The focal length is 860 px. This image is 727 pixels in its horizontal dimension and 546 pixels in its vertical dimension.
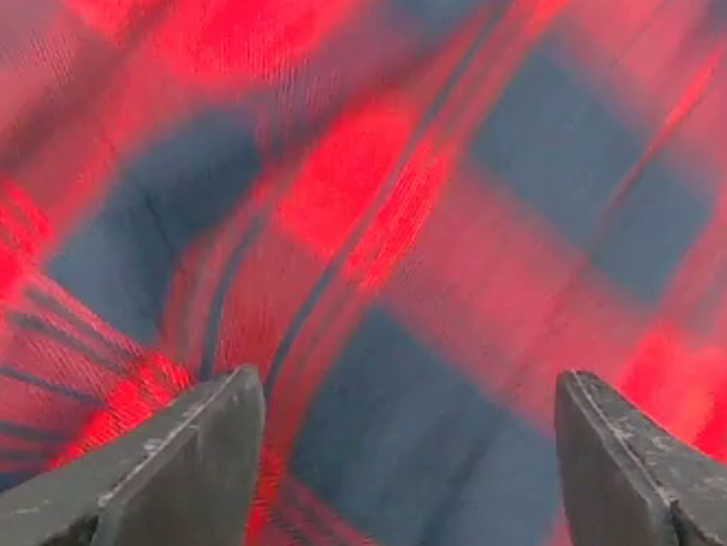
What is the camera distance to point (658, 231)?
211 mm

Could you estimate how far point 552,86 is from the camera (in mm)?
205

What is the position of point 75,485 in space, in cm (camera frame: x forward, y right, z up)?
(9.6, -3.1, -2.3)

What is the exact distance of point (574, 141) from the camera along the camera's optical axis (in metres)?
0.206

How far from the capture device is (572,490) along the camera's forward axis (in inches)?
5.18

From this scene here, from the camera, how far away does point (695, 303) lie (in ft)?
0.699

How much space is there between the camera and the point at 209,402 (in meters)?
0.126

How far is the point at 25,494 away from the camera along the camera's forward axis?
0.308 ft

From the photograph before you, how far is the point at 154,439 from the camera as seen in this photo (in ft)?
0.361

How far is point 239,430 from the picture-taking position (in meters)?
0.139

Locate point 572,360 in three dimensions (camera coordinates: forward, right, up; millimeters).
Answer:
(205, 51, -21)
